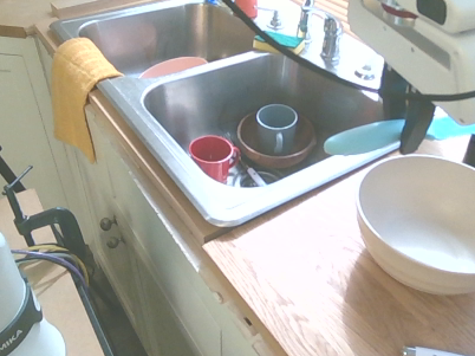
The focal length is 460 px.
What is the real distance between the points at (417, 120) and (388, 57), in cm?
6.8
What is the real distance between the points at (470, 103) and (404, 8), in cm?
9.4
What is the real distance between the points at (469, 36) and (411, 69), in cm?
8.6
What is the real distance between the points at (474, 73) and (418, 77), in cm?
7.3
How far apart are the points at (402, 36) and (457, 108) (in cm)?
8.7
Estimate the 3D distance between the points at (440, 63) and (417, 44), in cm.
3.1
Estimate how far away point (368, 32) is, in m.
0.469
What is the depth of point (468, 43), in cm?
32.3
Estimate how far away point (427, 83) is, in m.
0.393
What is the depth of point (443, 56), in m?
0.364
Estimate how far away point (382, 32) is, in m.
0.442
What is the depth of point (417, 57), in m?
0.396
